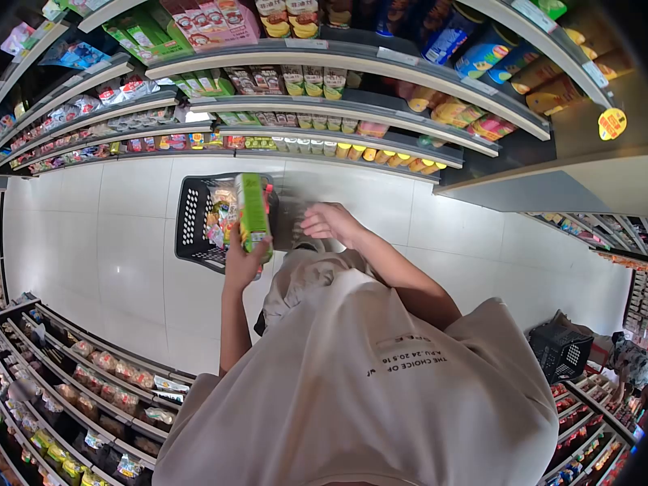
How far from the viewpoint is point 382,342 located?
257 mm

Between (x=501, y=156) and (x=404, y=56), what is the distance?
2.077ft

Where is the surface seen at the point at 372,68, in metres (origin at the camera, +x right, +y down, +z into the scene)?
(0.122, -0.412, 0.475)

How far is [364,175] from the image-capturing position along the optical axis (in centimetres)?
144.8

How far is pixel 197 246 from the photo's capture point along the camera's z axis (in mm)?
1129

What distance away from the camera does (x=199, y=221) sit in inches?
44.93

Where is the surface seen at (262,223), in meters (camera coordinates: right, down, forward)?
(-0.127, -0.040, 0.504)

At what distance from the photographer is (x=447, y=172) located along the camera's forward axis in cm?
123.6

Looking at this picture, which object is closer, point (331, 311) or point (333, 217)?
point (331, 311)

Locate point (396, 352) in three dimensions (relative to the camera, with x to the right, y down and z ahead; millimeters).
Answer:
(77, 113, 234)

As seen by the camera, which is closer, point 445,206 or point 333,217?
point 333,217

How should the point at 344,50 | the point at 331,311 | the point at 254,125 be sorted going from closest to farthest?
the point at 331,311, the point at 344,50, the point at 254,125

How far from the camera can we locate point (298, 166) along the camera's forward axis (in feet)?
4.676

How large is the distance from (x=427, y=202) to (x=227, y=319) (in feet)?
4.534

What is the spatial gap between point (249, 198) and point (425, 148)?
904 millimetres

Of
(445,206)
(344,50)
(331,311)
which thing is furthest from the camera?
(445,206)

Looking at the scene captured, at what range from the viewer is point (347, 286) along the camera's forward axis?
360 mm

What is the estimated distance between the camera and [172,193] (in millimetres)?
1445

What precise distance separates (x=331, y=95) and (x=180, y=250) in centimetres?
89.1

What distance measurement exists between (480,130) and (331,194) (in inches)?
36.40

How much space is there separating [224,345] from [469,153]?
1201mm

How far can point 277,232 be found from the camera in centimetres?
143.8
